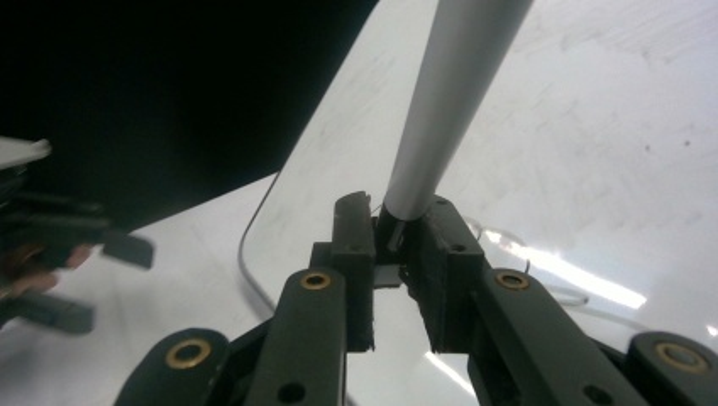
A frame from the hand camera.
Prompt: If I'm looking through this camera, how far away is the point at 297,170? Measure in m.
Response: About 0.325 m

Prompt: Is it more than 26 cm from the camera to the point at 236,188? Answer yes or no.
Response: Yes

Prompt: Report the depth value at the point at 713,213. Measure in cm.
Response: About 13.2 cm

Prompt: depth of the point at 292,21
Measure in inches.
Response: About 18.0 in

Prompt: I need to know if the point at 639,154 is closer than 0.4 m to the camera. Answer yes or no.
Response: Yes

